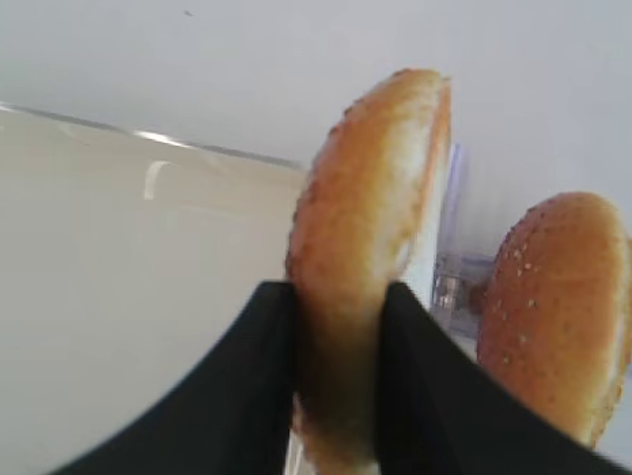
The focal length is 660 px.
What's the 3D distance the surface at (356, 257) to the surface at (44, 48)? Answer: 10 in
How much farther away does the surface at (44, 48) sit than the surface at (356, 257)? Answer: 8 in
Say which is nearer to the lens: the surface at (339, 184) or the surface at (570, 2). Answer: the surface at (339, 184)
